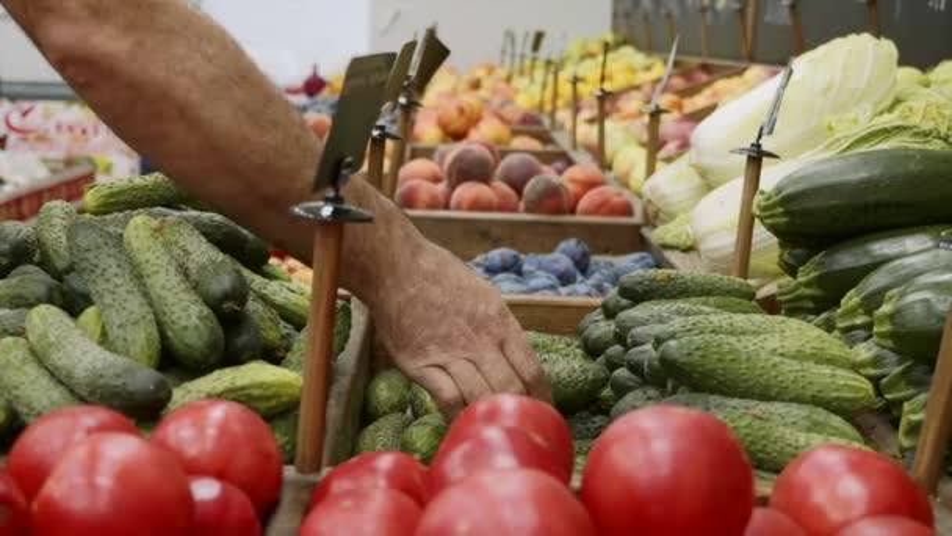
real distance the red tomato at (492, 456) to the peach at (605, 202) - 1.49 meters
greater camera distance (pixel (547, 306), the peach at (605, 202)) - The peach at (605, 202)
the red tomato at (492, 456) camera range - 0.96 meters
the metal price tag holder at (329, 242) depth from viewpoint - 1.10 meters
the green cucumber at (174, 300) camera distance - 1.28 meters
farthest of pixel (82, 28) and pixel (697, 425) - Pixel (82, 28)
pixel (616, 361) depth (from camera) - 1.43 meters
